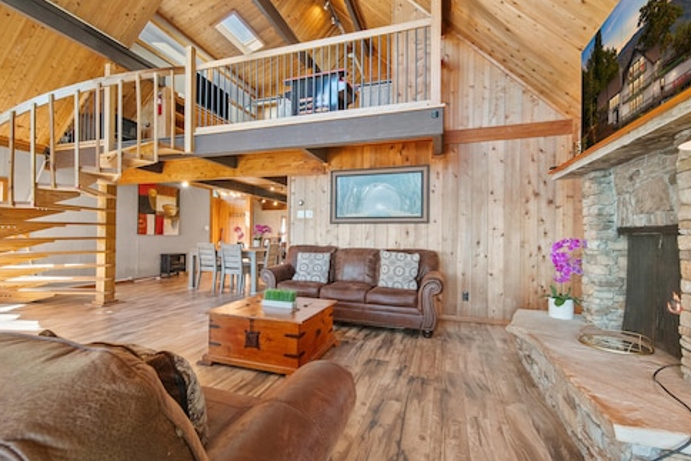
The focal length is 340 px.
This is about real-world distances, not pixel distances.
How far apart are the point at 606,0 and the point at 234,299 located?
5.16 metres

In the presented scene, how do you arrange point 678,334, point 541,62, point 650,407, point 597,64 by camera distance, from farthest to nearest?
point 541,62 > point 597,64 > point 678,334 > point 650,407

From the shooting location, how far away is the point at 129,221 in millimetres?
6899

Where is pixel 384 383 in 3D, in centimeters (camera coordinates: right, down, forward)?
(27, 109, 243)

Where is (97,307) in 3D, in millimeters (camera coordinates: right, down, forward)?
(-3466, 1076, 4531)

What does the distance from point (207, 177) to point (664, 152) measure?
5.29 m

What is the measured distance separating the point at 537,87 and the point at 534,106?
0.24 metres

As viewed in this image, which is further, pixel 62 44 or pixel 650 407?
pixel 62 44

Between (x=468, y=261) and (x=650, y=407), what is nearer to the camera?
(x=650, y=407)

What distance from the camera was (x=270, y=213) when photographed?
12.8 meters

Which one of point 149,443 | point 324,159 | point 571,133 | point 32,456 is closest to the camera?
point 32,456

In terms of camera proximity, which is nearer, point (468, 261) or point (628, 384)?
point (628, 384)

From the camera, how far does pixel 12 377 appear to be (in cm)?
39

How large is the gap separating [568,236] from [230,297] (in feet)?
15.3

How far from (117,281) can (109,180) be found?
3.33 m

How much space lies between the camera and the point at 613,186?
267 cm

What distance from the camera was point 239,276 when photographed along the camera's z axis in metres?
5.59

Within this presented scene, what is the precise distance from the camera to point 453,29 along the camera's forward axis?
4.35 metres

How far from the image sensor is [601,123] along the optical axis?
94.1 inches

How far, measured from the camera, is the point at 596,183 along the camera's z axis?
2.75 metres

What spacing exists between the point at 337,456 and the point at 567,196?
384cm

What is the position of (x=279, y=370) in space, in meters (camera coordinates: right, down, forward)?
(-0.50, 1.03, 2.47)

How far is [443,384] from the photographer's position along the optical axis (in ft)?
8.05
